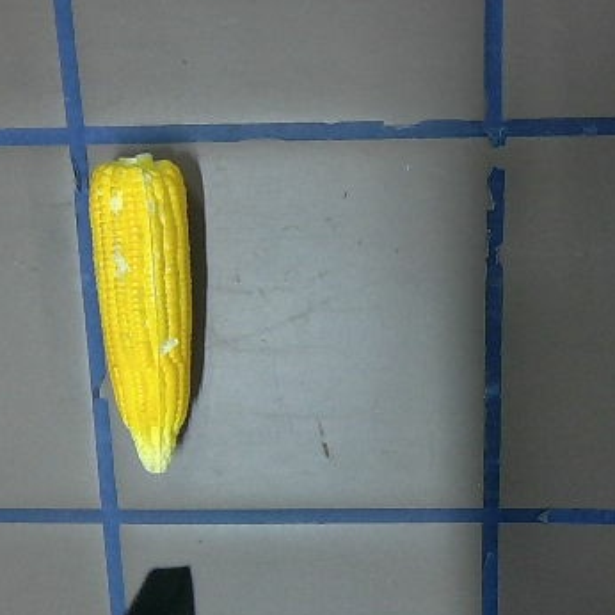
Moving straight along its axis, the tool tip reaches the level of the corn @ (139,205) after 11.1 in.
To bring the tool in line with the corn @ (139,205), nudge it left.
